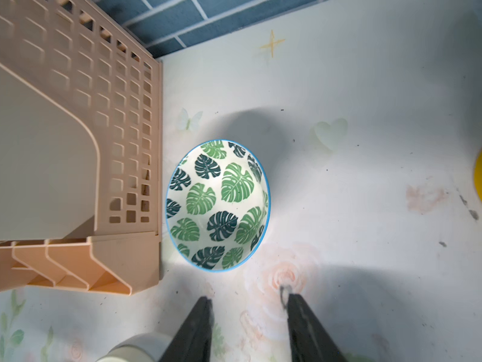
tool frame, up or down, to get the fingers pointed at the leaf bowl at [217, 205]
Move the gripper down.
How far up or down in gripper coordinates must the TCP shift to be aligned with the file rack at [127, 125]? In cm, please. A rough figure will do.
It's 4 cm up in the gripper's frame.
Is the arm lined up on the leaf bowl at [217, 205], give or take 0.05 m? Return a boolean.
False
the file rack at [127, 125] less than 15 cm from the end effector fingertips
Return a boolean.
False
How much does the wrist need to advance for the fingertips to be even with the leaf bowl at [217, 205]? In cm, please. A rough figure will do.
Around 16 cm forward.
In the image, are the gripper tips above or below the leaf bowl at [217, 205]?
In the image, the gripper tips are below the leaf bowl at [217, 205].
